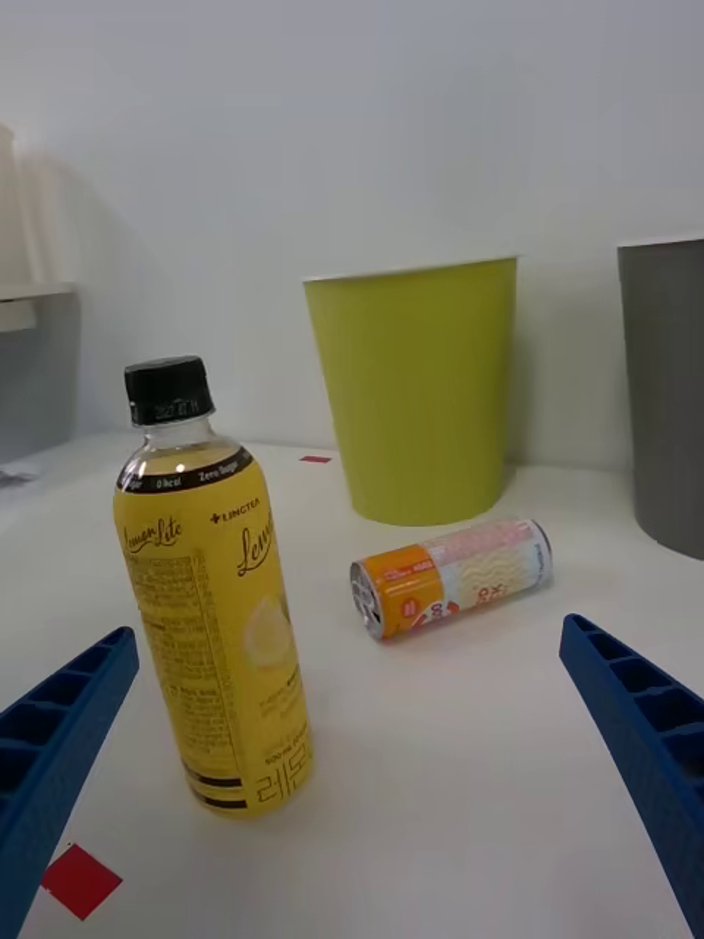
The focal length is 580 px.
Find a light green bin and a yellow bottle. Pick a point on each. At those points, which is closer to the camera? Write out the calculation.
Light green bin: pixel (417, 389), depth ≈ 48.9 cm
Yellow bottle: pixel (216, 600), depth ≈ 22.5 cm
Compare the depths: 22.5 < 48.9
Closer to the camera: yellow bottle
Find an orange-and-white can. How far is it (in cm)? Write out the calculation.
Pixel: (452, 574)
Edges: (355, 605), (549, 543)
Size in the image = √((549 - 355)² + (605 - 543)²) = 204 px
Physical size ≈ 14.0 cm
Depth = focal length × physical size / size in the image = 580 × 14.0 / 204 = 39.8 cm
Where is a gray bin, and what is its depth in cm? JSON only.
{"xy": [669, 389], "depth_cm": 39.9}
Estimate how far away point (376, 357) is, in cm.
48.4
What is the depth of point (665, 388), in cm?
40.3
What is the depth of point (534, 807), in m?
0.254
